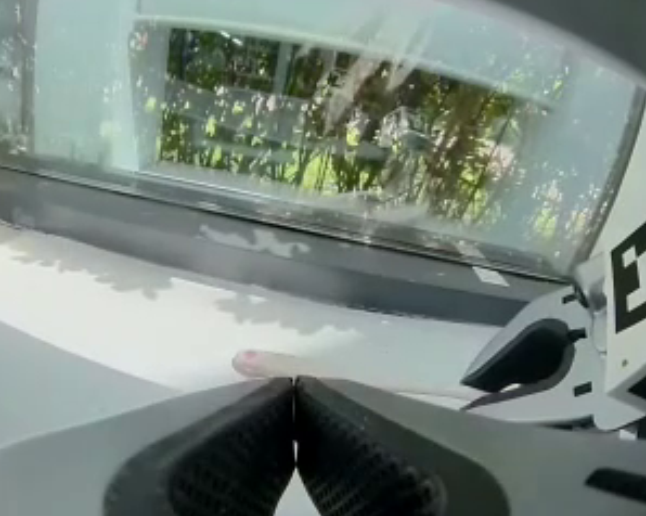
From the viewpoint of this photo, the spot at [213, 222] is 41 centimeters away.
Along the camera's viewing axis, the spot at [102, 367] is 24 centimeters out.
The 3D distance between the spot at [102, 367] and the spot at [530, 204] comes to 64 centimeters.
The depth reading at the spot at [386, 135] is 49 centimeters.
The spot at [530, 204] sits 52 centimeters from the camera.
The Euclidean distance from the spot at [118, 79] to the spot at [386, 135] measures 49 centimeters.
